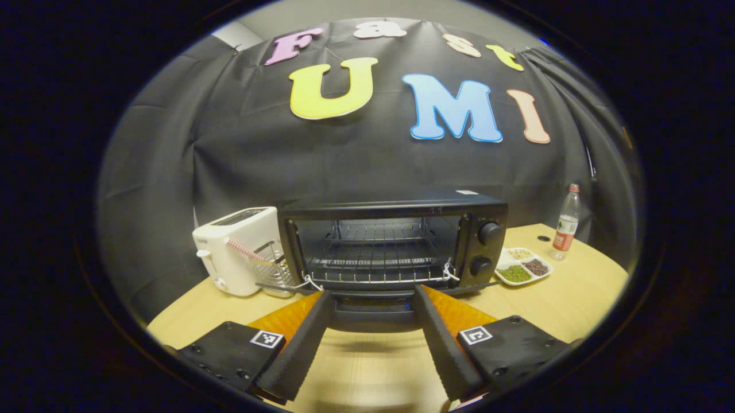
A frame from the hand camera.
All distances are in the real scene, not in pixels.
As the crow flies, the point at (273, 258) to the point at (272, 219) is 10.6 centimeters.
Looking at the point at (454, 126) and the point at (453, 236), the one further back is the point at (454, 126).
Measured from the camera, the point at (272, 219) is 40.6 centimeters away.
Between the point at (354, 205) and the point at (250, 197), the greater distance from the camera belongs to the point at (250, 197).
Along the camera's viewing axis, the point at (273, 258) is 38.2 centimeters out.
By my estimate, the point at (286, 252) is 27.0 centimeters from the camera.
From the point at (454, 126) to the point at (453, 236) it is 45.0 centimeters.
